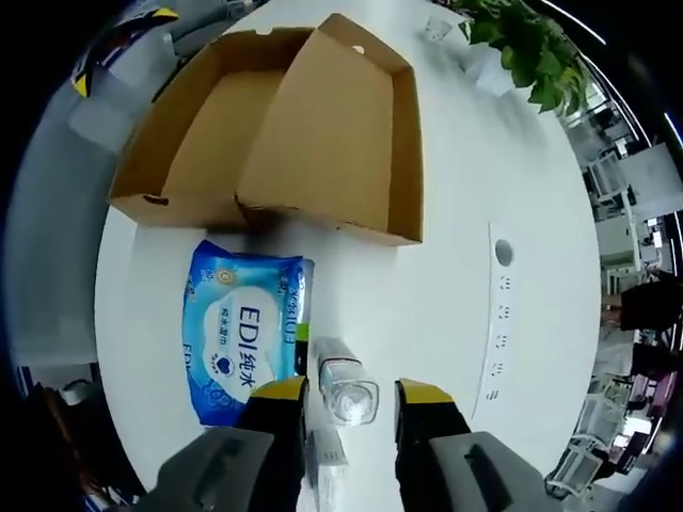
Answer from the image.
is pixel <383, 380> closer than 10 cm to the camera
no
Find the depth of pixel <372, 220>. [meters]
0.222 m
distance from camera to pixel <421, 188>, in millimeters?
207 mm
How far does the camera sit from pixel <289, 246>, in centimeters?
22.1 cm
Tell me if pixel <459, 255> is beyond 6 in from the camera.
yes
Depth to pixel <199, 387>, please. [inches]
6.2 in
